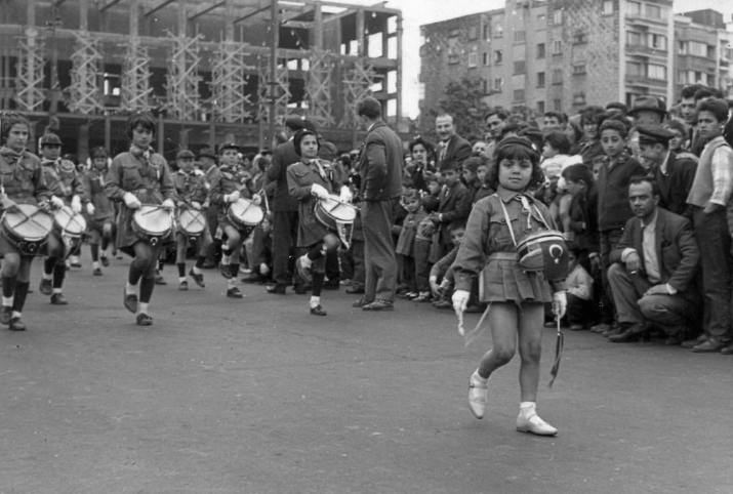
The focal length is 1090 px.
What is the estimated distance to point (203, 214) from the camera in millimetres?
16609

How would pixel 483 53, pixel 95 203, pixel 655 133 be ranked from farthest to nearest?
pixel 483 53, pixel 95 203, pixel 655 133

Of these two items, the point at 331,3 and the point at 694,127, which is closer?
the point at 694,127

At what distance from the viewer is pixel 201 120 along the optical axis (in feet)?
190

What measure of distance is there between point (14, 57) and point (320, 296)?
45861 mm

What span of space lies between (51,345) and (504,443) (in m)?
5.05

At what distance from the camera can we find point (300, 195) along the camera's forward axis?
1283cm

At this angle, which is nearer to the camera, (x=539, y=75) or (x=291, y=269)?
(x=291, y=269)

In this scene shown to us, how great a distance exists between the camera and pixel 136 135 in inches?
447

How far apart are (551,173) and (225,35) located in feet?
170

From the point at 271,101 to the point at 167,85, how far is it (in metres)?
26.9

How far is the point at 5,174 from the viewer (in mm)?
11156

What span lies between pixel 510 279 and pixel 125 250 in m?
5.92

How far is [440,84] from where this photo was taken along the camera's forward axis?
70.3 metres

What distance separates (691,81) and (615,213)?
72.1 meters

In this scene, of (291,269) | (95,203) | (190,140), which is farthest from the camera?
(190,140)

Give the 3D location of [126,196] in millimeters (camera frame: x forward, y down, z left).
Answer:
(11078, -514, 2428)

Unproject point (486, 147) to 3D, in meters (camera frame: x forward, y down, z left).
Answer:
(14.34, -1.31, -1.57)

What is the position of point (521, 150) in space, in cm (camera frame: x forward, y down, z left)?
(657, -58, -93)

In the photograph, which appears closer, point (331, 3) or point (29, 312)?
point (29, 312)

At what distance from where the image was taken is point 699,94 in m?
11.9

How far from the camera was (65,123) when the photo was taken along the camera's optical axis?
5488 centimetres

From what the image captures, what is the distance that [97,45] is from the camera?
56375mm
